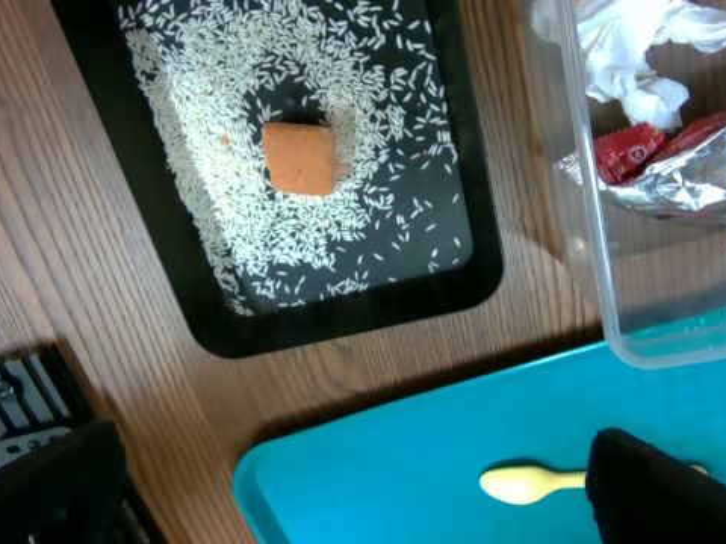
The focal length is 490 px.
| finger alignment to the orange cube at 300,144 (millimeters) | 30 to the left; 18 up |
| sideways offset of the black tray at 232,334 from fingertips (millimeters) | 80 to the left |
| fingertips to the orange cube at 300,144 along approach axis (millimeters) | 197 |
